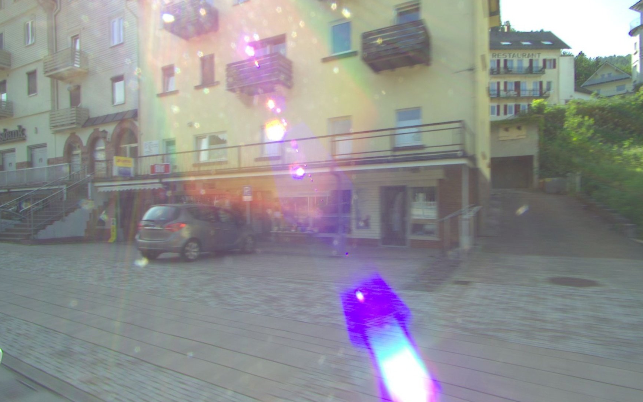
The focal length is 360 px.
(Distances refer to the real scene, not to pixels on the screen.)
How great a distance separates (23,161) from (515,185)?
35757mm

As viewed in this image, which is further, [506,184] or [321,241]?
[506,184]

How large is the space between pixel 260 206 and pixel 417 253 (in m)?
8.03

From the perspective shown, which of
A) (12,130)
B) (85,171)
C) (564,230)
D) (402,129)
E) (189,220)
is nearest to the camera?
(189,220)

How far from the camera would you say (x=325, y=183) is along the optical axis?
46.7ft

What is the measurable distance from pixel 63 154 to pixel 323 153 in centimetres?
1881

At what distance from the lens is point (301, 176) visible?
1408cm

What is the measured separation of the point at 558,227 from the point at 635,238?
2494 mm

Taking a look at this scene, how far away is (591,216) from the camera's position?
14.0 metres

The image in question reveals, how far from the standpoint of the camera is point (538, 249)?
9.79 meters

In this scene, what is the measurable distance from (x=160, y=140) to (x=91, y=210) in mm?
4706

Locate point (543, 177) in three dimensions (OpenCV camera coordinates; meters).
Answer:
(14.32, -1.45, 23.33)

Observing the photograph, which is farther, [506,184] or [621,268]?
[506,184]

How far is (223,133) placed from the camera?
17.6m

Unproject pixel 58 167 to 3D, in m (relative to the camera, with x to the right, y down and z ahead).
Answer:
(-13.99, -1.70, 19.48)

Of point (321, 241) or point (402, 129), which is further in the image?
point (321, 241)

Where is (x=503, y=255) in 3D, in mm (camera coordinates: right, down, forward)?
(4608, 1338, 9163)

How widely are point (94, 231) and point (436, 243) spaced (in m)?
15.9

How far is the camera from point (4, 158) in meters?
27.5

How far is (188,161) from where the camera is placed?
60.1 ft

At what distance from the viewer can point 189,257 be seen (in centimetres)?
991

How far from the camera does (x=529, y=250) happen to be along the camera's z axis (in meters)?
9.74

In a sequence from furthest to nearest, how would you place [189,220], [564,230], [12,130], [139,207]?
[12,130]
[139,207]
[564,230]
[189,220]
